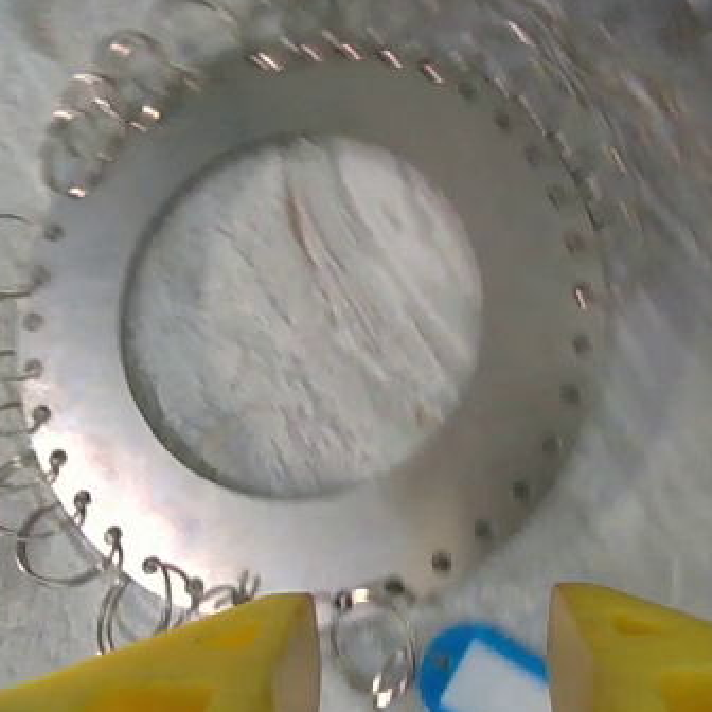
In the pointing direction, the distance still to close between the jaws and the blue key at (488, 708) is 5.1cm.
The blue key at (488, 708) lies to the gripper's right.
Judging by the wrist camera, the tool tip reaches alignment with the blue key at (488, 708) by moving down.
